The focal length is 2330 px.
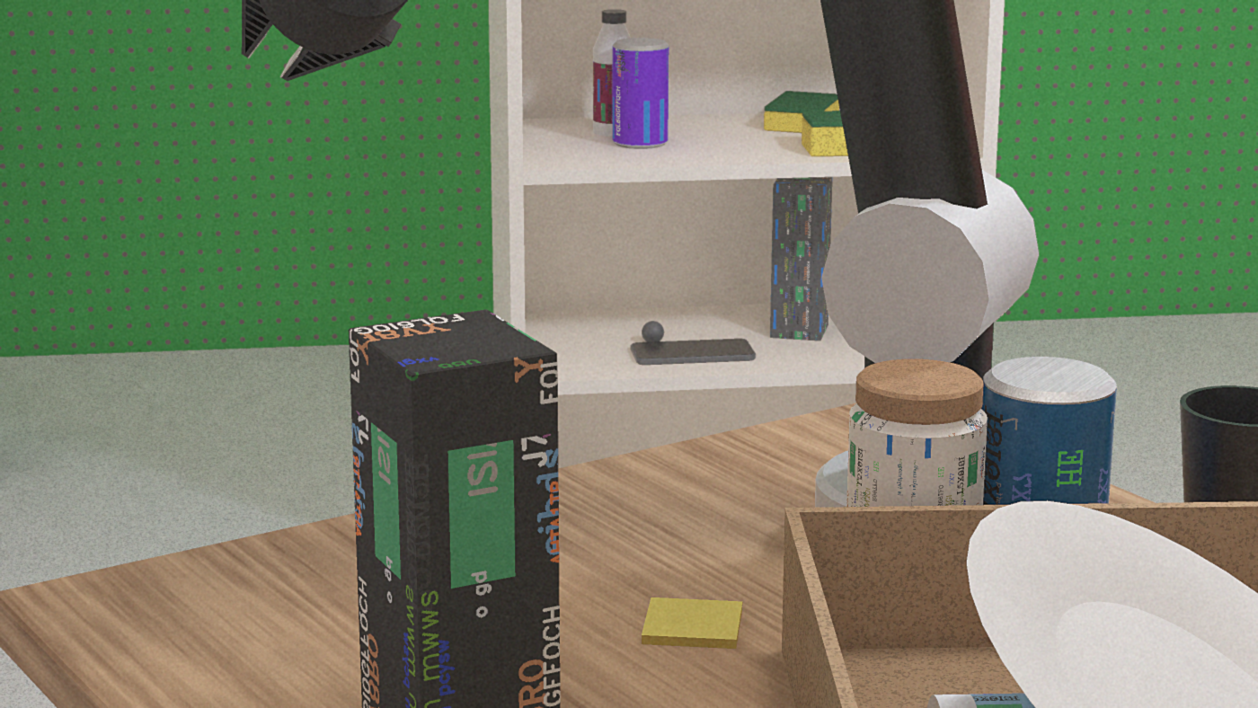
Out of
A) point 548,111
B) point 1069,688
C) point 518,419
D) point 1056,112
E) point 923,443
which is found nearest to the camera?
point 1069,688

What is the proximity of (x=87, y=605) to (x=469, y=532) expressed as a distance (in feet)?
0.990

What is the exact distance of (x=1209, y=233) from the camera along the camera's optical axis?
152.78 inches

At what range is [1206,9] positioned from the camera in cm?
376.4

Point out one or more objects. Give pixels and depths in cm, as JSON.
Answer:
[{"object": "tile", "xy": [692, 623], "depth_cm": 116.1}]

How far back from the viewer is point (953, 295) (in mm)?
1189

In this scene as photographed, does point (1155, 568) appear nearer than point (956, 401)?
Yes

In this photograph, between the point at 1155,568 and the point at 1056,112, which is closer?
the point at 1155,568

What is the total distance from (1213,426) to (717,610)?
271 mm

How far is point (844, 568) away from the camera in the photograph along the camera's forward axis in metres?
1.124

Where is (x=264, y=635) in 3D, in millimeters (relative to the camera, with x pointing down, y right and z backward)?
(140, -181, -1158)

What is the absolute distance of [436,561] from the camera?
0.980 m

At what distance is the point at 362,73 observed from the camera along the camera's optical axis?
362.1cm

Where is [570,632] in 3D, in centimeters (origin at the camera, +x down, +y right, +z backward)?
(13.9, -2.9, -116.2)

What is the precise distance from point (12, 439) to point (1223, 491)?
2.422 m

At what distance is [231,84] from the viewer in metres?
3.600

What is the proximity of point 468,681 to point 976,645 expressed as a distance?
0.902ft

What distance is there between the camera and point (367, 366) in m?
0.996
